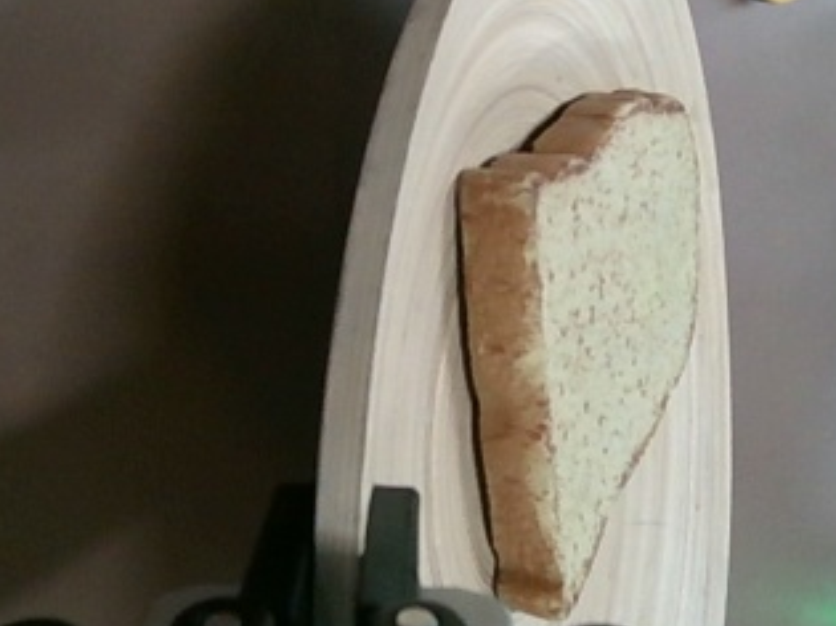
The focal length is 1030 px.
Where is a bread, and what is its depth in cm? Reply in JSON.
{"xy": [577, 226], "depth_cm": 22.4}
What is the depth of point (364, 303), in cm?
15.4
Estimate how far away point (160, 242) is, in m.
0.224
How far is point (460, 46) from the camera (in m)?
0.195
